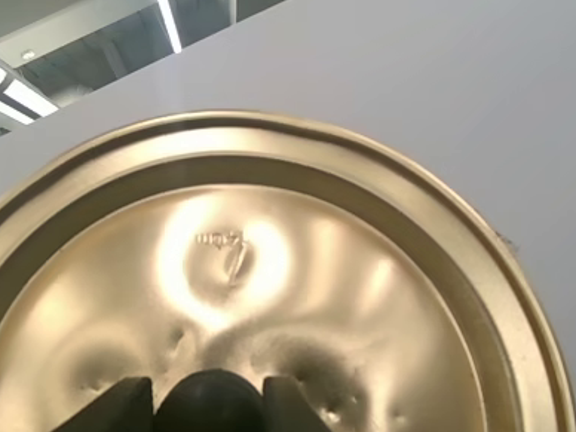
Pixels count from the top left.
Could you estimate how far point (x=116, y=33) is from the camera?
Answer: Maybe 0.474 metres.
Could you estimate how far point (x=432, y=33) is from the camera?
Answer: Maybe 0.195 metres.
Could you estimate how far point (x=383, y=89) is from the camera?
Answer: Maybe 0.188 metres.
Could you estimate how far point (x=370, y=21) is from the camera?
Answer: Maybe 0.194 metres.
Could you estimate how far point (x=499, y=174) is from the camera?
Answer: Maybe 0.181 metres.
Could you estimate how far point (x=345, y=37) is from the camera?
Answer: Maybe 0.192 metres.
